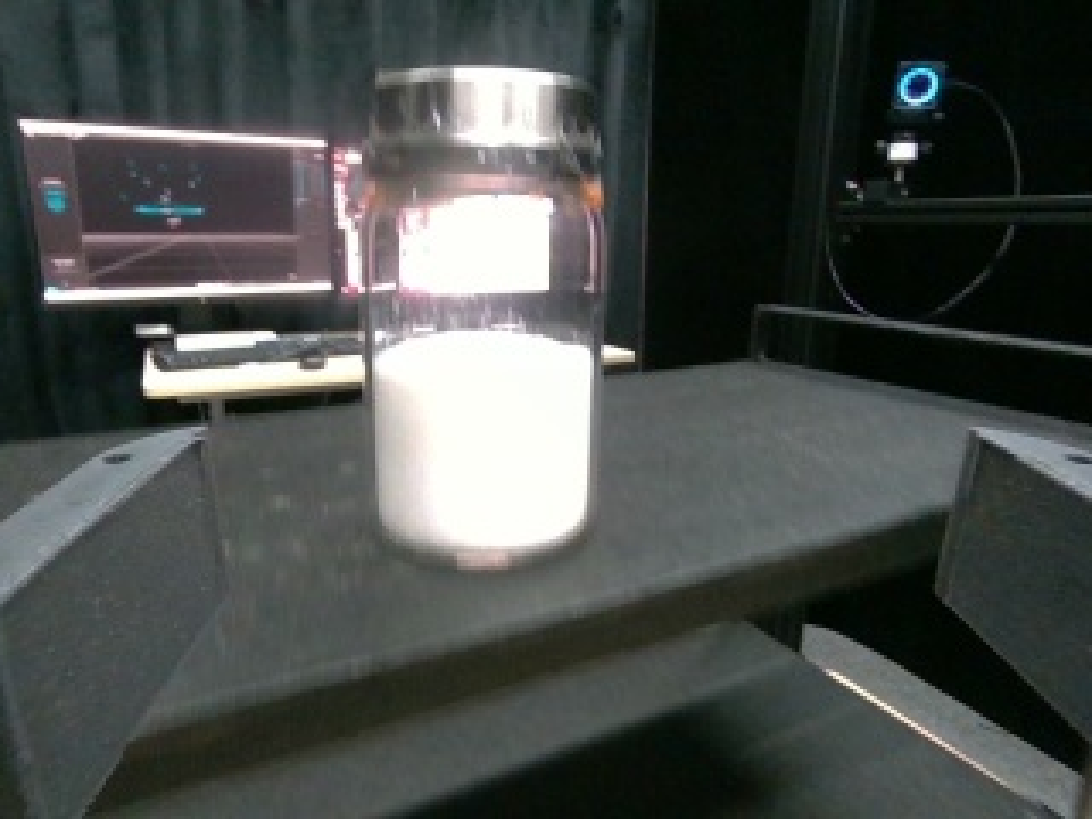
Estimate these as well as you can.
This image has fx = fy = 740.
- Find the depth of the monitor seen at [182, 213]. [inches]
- Approximately 69.5 inches.
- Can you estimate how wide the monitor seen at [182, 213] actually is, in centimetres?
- Approximately 40.4 centimetres.
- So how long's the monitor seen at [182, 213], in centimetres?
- Approximately 69.7 centimetres.
